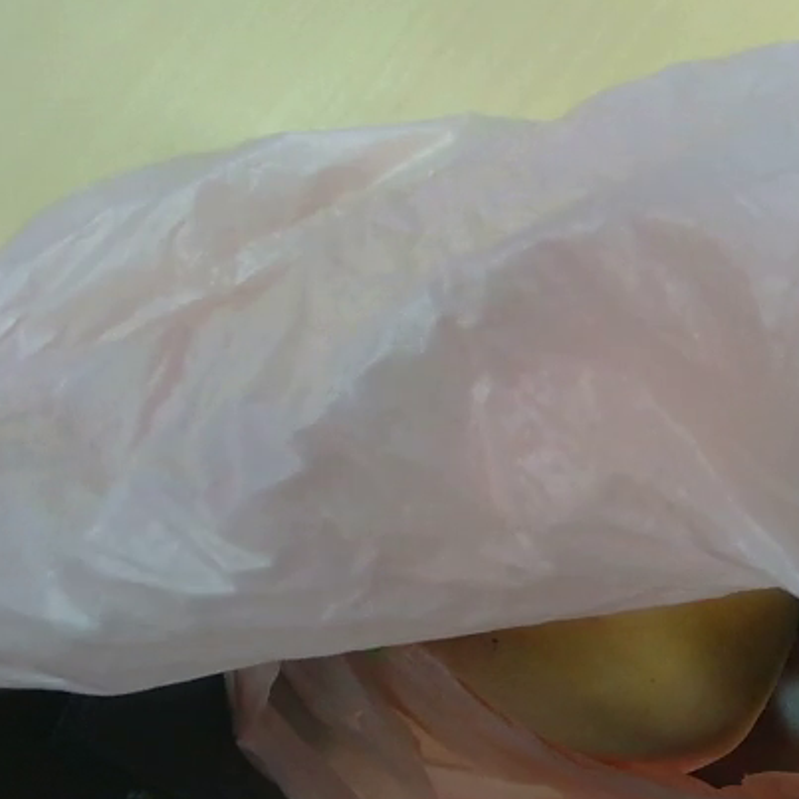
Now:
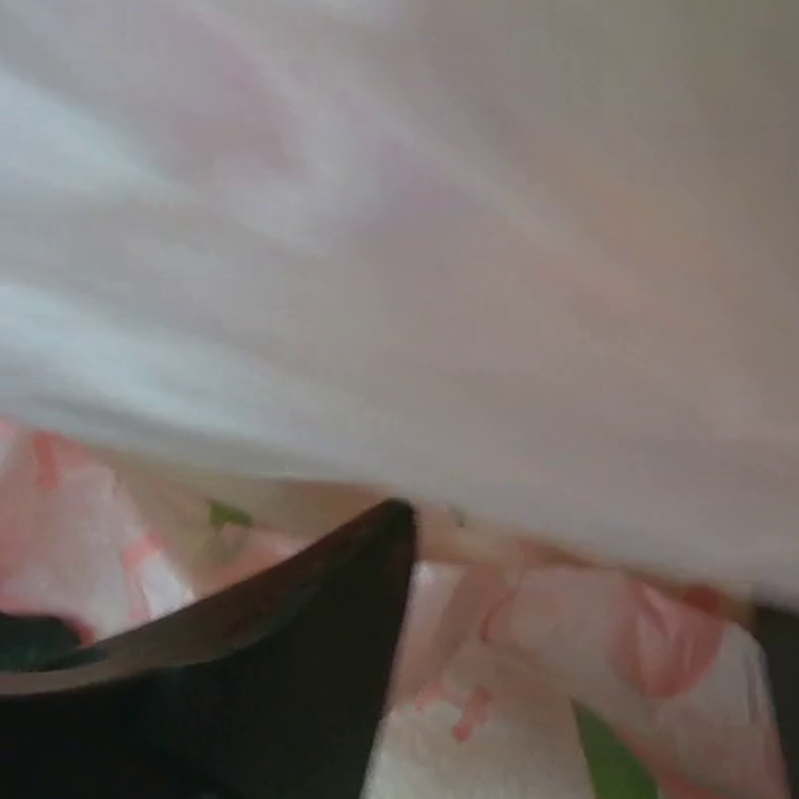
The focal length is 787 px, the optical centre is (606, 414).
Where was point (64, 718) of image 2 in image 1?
on the gripper
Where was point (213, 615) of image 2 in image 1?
on the gripper
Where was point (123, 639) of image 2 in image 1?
on the gripper
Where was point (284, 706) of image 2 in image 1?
on the gripper
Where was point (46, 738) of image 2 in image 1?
on the gripper
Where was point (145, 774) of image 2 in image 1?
on the gripper
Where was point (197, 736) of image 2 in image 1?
on the gripper
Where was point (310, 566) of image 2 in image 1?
on the gripper
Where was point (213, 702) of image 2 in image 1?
on the gripper
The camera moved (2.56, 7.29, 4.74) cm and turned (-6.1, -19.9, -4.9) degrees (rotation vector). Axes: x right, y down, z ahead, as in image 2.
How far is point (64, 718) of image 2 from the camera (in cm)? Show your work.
In image 1: it moves with the camera, so can't triangulate
Depth by eye ~ 5.4 cm
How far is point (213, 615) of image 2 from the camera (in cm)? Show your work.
In image 1: it moves with the camera, so can't triangulate
Depth by eye ~ 9.0 cm
